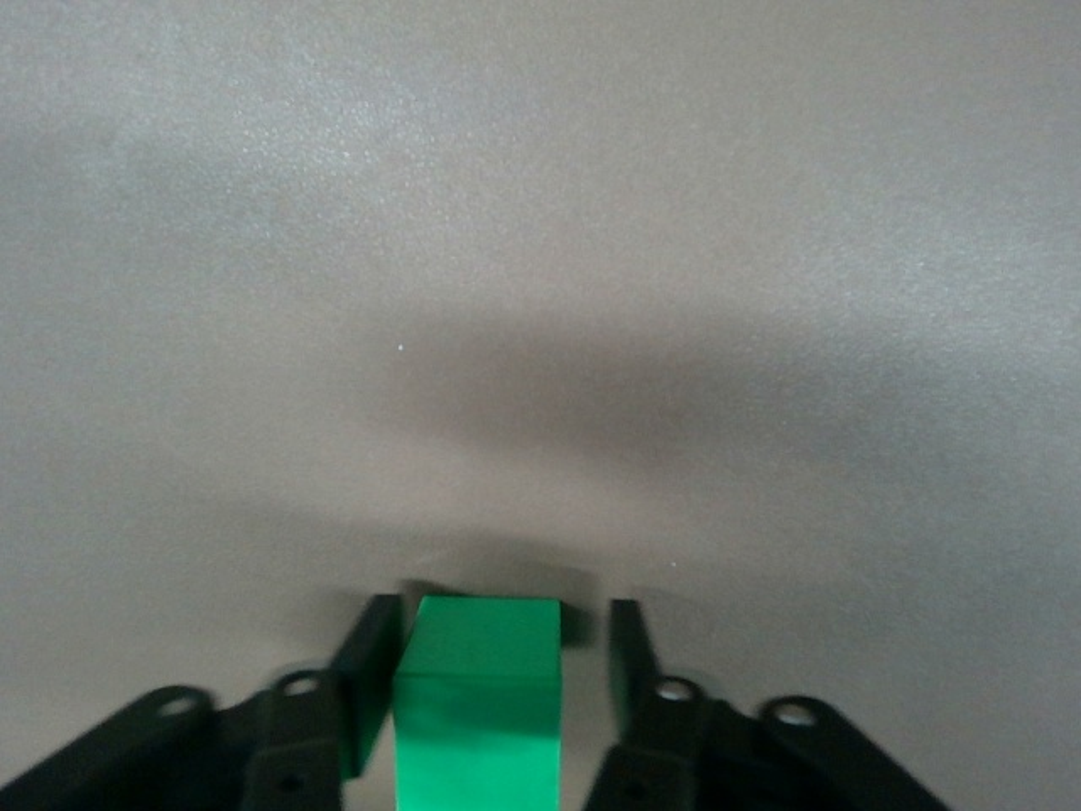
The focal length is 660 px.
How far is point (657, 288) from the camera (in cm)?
14.4
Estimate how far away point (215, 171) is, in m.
0.142
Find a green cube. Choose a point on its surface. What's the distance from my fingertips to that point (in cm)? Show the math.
Where the fingertips would meet: pixel (504, 660), depth ~ 16.4 cm
Green cube: pixel (478, 680), depth ~ 12.4 cm
Forward = object depth - fingertip depth = 12.4 - 16.4 = -4.0 cm
Right of the fingertips ~ -0.2 cm
Down from the fingertips ~ -1.2 cm
Straight-line distance = sqrt(forward**2 + right**2 + down**2) = sqrt((-4.0)**2 + (-0.2)**2 + (-1.2)**2) = 4.2 cm
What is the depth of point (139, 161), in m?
0.142
